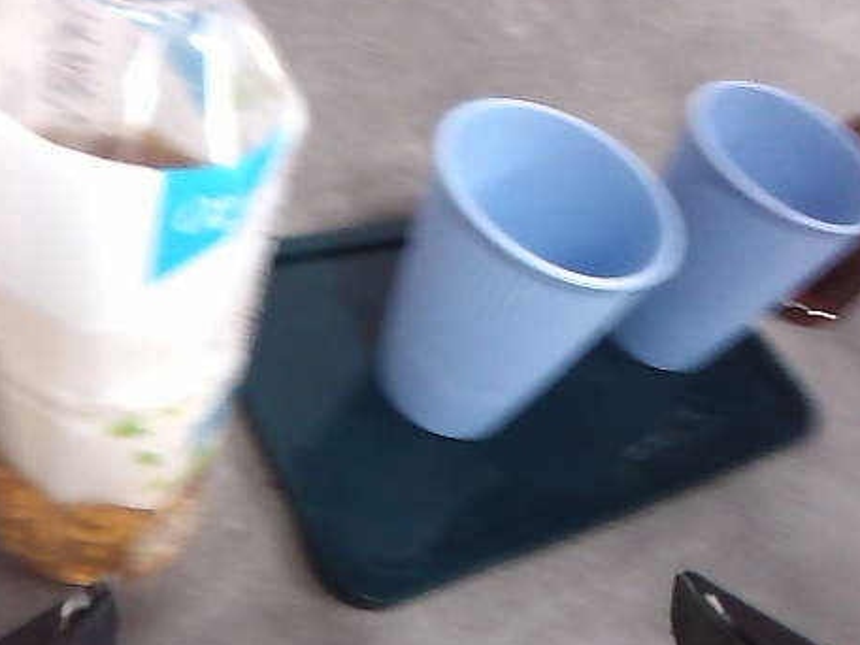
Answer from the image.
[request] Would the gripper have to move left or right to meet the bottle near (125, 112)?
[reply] left
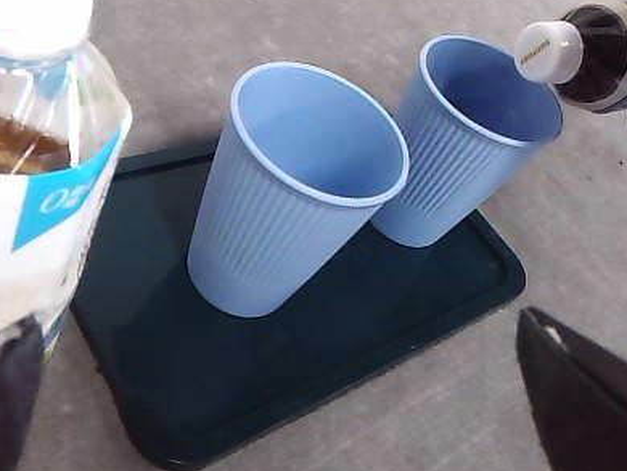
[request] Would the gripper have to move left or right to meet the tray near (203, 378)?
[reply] left
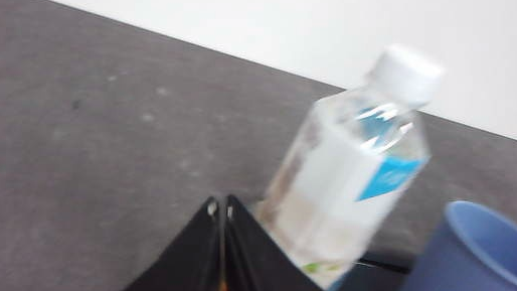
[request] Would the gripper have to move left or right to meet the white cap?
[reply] right
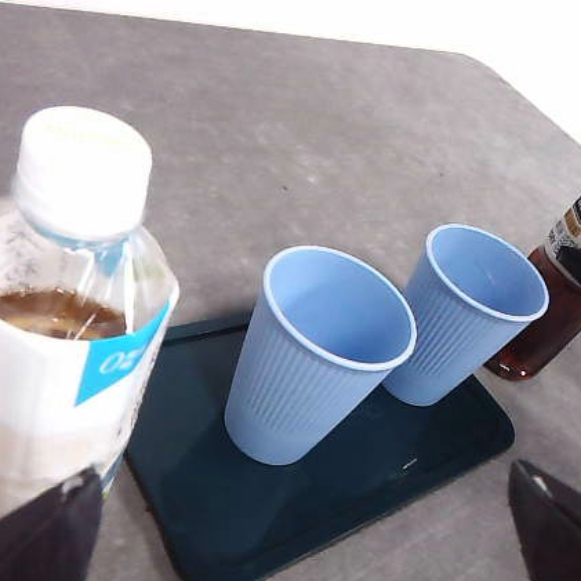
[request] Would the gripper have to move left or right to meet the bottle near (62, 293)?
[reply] left
